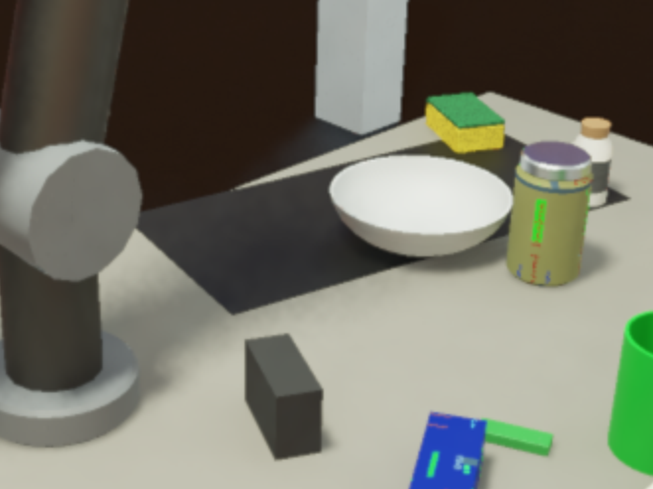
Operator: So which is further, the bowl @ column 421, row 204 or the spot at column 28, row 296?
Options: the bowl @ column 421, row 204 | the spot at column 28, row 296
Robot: the bowl @ column 421, row 204
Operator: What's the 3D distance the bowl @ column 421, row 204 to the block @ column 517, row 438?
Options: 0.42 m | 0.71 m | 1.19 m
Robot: 0.42 m
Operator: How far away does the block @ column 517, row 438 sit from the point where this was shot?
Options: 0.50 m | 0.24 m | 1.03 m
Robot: 1.03 m
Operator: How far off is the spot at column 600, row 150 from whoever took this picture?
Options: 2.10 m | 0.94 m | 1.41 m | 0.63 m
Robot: 1.41 m
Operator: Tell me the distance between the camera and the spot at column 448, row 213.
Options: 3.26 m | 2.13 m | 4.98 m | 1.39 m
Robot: 1.39 m
